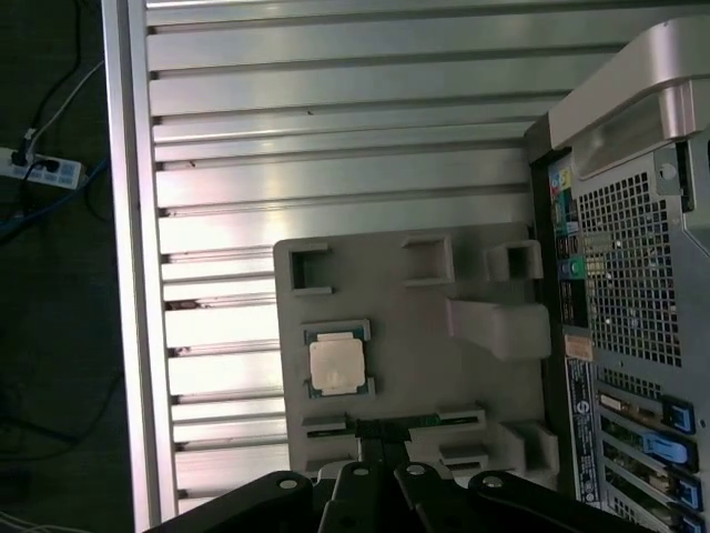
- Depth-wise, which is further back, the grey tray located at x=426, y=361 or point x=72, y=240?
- Point x=72, y=240.
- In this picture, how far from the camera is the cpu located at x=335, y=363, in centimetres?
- That's 35.1 centimetres.
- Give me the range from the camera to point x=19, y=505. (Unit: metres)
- 1.163 metres from the camera.
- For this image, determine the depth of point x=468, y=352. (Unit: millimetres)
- Roughly 369 millimetres from the viewpoint.
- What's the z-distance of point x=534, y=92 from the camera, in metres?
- I'd say 0.382 metres.
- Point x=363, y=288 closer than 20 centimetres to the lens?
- nope
